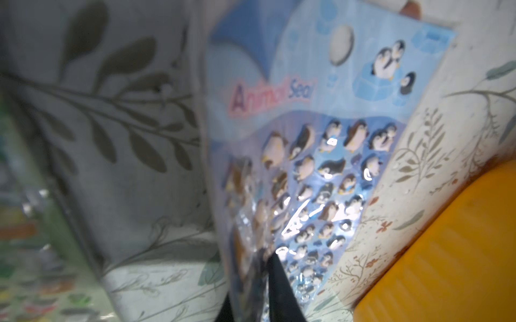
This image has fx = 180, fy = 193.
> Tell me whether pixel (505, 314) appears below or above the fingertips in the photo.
below
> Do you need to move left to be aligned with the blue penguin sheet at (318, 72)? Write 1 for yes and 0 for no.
0
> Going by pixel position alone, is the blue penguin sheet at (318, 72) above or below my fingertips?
above
